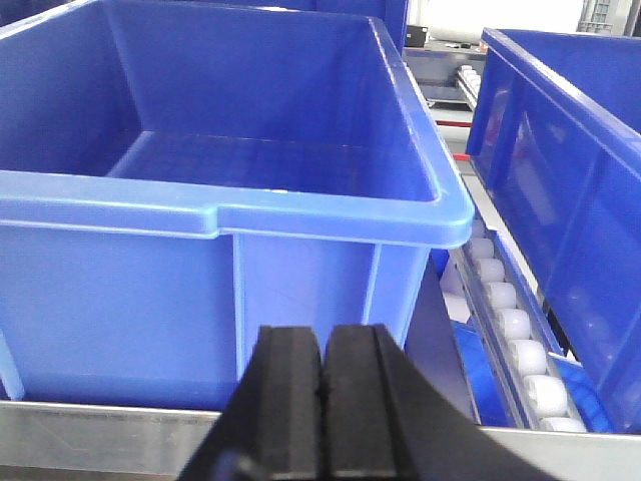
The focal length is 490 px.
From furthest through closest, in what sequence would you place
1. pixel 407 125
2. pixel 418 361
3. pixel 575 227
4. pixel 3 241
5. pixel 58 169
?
1. pixel 58 169
2. pixel 575 227
3. pixel 418 361
4. pixel 407 125
5. pixel 3 241

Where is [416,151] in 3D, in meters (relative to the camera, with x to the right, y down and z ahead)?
(0.057, -0.043, 0.295)

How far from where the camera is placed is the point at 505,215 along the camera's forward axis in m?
0.569

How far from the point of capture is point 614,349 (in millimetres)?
353

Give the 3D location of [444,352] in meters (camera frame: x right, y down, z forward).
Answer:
(0.091, 0.095, 0.366)

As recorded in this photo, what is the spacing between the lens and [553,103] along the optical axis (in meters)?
0.449

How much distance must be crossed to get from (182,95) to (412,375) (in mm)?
640

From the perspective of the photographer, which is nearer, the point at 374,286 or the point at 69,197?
the point at 69,197

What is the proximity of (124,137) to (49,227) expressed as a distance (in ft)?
1.549

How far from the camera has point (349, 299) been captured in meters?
0.267

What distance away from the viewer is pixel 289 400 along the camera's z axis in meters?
0.083

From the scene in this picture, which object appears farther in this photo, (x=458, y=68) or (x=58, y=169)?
(x=458, y=68)

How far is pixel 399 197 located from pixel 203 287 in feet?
0.483

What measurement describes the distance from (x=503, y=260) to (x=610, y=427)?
196 millimetres

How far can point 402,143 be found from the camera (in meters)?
0.339

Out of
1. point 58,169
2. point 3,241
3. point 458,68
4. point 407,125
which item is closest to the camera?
point 3,241

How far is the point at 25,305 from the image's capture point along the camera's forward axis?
0.267 m

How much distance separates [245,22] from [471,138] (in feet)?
1.103

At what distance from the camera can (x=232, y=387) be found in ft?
0.999

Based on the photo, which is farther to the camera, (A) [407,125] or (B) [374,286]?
(A) [407,125]

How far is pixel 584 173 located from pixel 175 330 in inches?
12.86

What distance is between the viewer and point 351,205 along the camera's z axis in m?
0.230

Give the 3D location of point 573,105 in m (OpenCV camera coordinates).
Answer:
(0.202, -0.095, 0.401)
